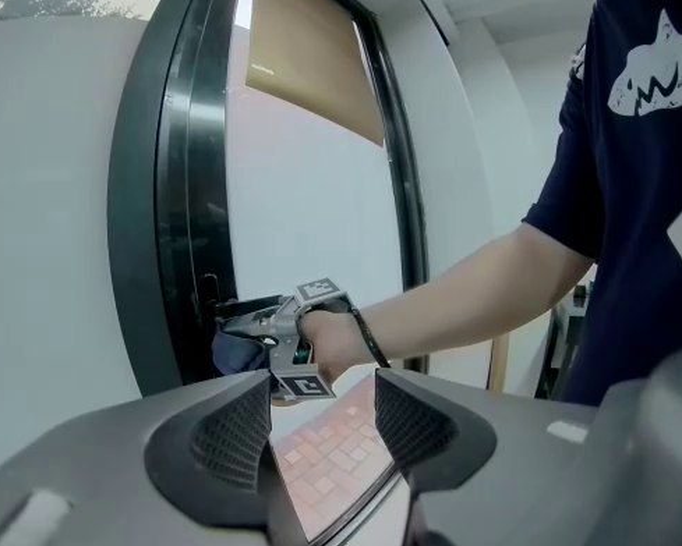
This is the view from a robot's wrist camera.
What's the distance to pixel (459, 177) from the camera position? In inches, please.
31 inches
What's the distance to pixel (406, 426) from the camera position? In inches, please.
3 inches
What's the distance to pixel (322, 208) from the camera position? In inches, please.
21 inches
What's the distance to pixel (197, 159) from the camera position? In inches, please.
10 inches
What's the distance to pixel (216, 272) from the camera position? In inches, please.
12 inches
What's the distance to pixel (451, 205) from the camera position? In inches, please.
32 inches
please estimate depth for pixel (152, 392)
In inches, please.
8 inches
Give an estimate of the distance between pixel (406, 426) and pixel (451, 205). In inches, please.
37 inches
